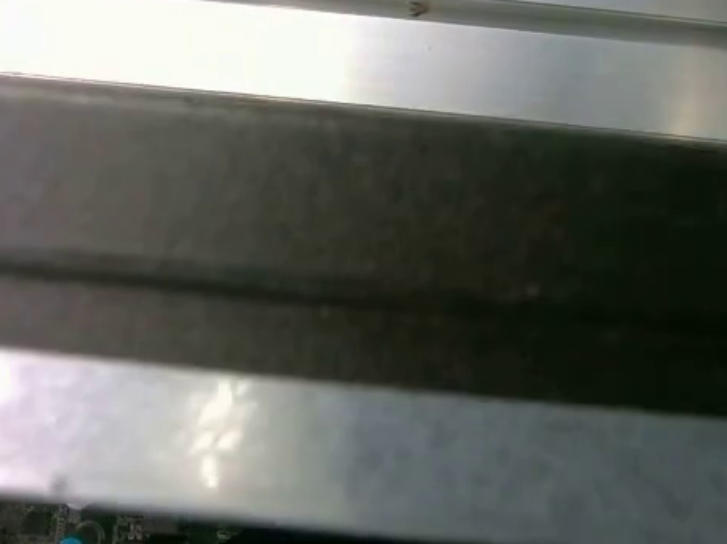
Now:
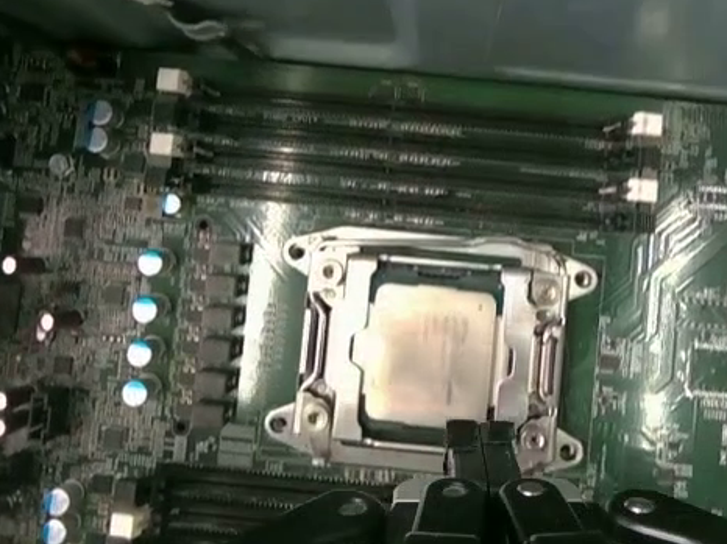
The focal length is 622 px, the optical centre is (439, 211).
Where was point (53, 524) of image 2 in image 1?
out of view
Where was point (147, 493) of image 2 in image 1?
out of view
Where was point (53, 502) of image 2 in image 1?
out of view
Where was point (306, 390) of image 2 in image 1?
out of view
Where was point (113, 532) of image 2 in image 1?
out of view
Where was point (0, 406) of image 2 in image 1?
out of view
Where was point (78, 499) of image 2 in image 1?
out of view
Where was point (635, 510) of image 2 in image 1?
on the gripper
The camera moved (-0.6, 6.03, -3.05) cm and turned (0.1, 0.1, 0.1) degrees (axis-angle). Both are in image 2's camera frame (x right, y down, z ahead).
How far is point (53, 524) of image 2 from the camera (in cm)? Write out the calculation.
In image 1: out of view, so can't triangulate
Estimated depth ≈ 18.9 cm
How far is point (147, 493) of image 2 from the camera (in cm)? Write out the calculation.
In image 1: out of view, so can't triangulate
Estimated depth ≈ 18.3 cm
